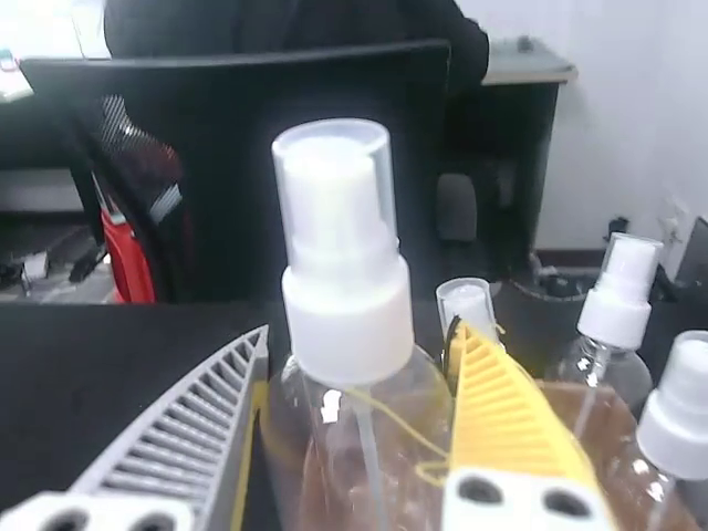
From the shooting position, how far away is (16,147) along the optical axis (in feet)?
6.293

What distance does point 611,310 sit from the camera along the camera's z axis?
21.5cm

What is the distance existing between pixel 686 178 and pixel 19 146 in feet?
7.302

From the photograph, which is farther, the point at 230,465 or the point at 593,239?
the point at 593,239

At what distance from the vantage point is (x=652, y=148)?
1464 mm

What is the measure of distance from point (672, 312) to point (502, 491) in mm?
424

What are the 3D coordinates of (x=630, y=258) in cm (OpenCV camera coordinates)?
(11.9, 0.0, 20.9)

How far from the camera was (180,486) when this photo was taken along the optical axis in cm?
8.2

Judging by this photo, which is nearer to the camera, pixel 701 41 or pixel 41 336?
pixel 41 336

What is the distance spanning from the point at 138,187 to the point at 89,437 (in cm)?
40.7

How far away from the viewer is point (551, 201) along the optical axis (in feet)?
5.434

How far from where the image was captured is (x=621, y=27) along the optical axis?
1.374 meters

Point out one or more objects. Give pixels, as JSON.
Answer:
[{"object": "held bottle", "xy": [337, 278]}]

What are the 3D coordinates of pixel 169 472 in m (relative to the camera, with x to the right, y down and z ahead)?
(-0.028, 0.035, 0.083)

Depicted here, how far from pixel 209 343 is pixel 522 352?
0.821 feet

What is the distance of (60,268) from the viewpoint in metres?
2.119

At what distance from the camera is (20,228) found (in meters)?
2.185

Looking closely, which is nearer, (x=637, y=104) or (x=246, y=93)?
(x=246, y=93)
